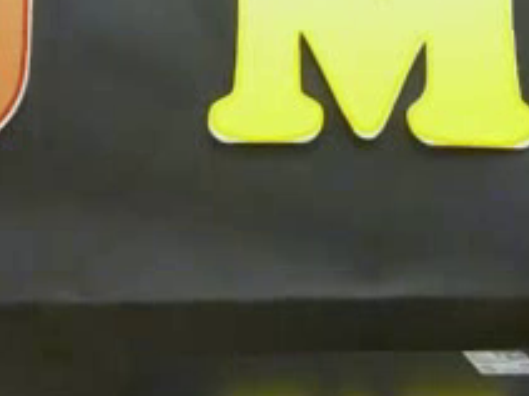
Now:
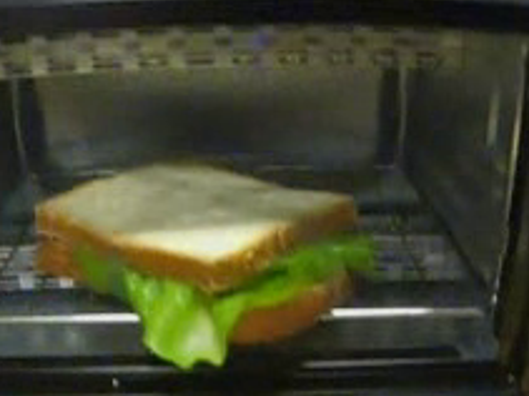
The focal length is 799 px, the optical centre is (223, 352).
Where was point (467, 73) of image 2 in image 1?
out of view
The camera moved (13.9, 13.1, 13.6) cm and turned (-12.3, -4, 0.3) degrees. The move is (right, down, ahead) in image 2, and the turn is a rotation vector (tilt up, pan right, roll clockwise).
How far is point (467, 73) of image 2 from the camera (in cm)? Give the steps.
Same point in image 1: out of view, so can't triangulate
Estimated depth ≈ 34.7 cm
